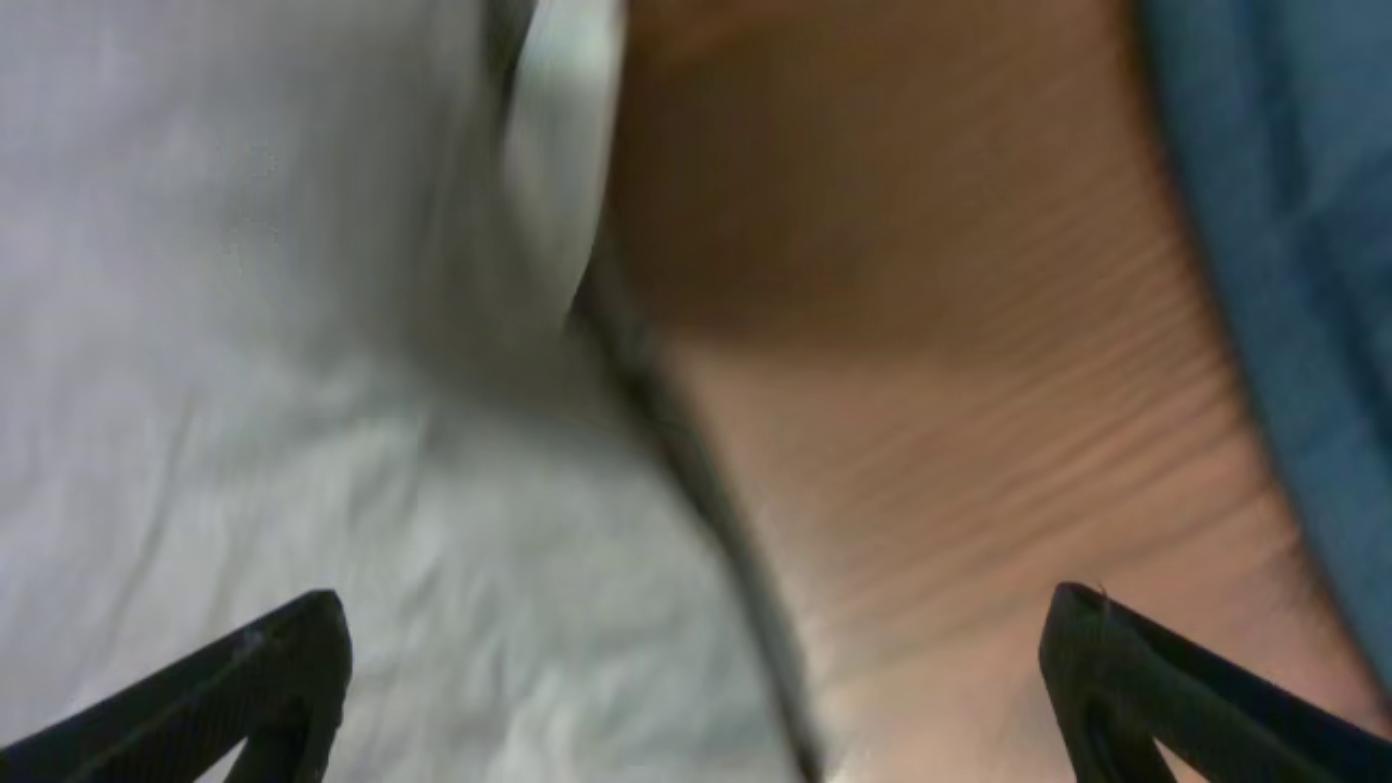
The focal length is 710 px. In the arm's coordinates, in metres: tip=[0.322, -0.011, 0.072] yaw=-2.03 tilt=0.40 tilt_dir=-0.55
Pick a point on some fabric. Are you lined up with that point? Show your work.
Fabric: at (1273, 66)
Spot straight below the gripper: (678, 517)
Offset right in the image ≈ 0.138 m
Offset up in the image ≈ 0.109 m
Image right, in the arm's axes = (cos(yaw), sin(yaw)) = (cos(-2.03), sin(-2.03)) = (-0.443, -0.896)
Image up, in the arm's axes = (-sin(yaw), cos(yaw)) = (0.896, -0.443)
Move = offset right × image right + offset up × image up = 0.138 × (-0.443, -0.896) + 0.109 × (0.896, -0.443) = (0.037, -0.172) m
Goal = tip + move = (0.322, -0.011) + (0.037, -0.172) = (0.359, -0.183) m
Length of the move = √(0.037² + (-0.172)²) = 0.176 m
Lined up (within 0.02 m)? 0.176 ≥ 0.02, so no
